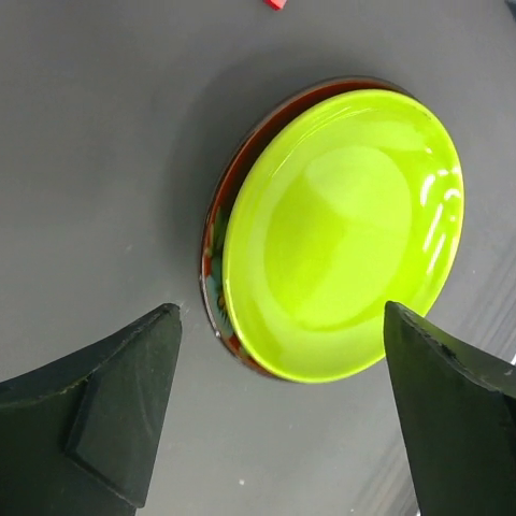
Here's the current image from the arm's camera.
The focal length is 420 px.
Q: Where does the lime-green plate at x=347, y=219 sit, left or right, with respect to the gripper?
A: Right.
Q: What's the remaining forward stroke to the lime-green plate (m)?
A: 0.079 m.
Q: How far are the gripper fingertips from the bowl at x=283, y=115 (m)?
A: 0.083 m.
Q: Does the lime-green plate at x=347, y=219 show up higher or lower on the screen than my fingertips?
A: Higher.
